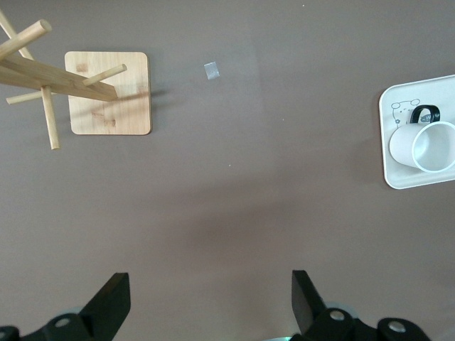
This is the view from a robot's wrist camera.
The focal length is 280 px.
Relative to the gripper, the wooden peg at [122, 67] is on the left.
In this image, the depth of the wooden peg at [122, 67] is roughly 0.391 m.
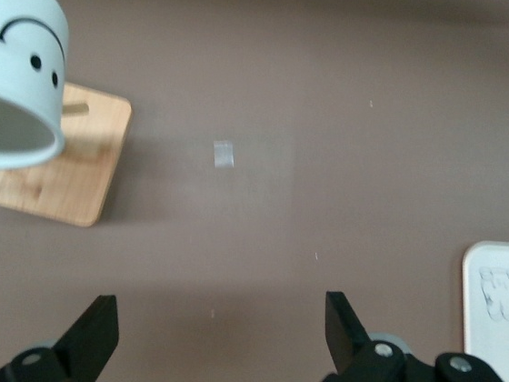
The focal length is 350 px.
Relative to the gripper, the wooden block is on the left.
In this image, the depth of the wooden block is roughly 0.417 m.
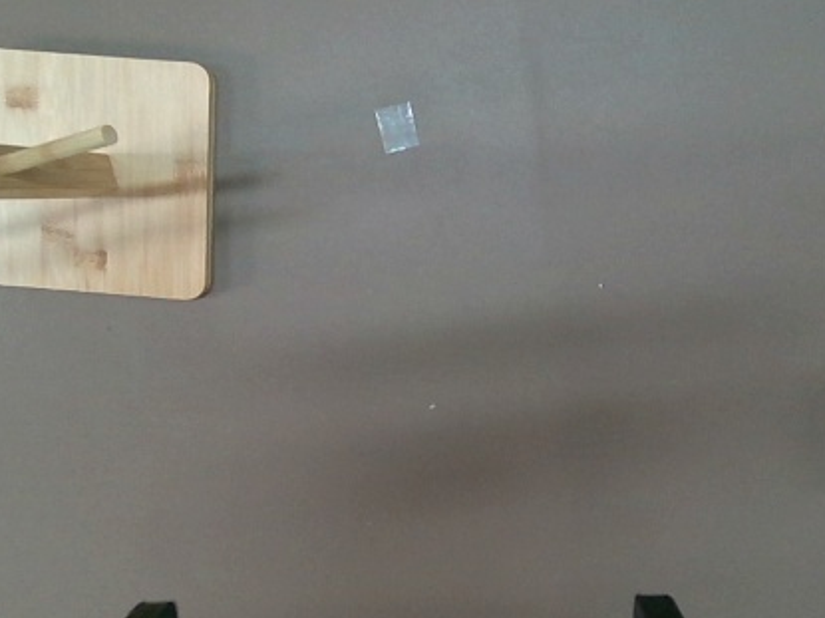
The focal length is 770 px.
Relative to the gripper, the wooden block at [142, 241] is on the left.
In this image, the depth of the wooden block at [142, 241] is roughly 0.533 m.
